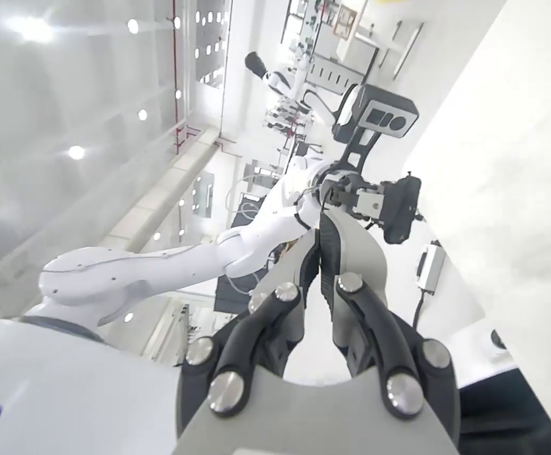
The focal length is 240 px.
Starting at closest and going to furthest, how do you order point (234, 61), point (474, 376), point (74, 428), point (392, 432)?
point (392, 432), point (74, 428), point (474, 376), point (234, 61)

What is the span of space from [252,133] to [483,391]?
724.8 centimetres

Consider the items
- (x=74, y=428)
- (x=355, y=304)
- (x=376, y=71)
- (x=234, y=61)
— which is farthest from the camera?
(x=234, y=61)

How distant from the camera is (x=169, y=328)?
634.3cm

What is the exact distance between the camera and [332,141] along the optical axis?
393.6 centimetres

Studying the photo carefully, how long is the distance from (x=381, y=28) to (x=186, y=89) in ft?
17.56

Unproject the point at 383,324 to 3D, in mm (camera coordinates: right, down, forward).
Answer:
(33, 30, 67)

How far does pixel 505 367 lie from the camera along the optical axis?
465 mm

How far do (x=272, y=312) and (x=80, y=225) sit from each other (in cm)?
603.5

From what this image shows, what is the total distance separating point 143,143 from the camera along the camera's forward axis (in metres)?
5.97

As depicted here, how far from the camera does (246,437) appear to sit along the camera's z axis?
5.4 cm

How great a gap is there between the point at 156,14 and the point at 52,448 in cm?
714.8

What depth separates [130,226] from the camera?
18.273 feet

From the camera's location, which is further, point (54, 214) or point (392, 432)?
point (54, 214)

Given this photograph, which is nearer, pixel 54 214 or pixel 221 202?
pixel 54 214

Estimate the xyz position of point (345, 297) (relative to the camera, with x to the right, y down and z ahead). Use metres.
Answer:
(0.025, 0.024, 0.078)

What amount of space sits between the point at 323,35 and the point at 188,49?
456.2cm

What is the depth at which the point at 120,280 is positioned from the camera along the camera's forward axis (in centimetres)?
46.7

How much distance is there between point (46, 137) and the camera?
4.24 m

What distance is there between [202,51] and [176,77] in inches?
35.75

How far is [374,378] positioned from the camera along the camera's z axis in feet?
0.19

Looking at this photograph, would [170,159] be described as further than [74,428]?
Yes

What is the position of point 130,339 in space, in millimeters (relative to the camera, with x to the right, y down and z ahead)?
(-2939, 2361, 5694)
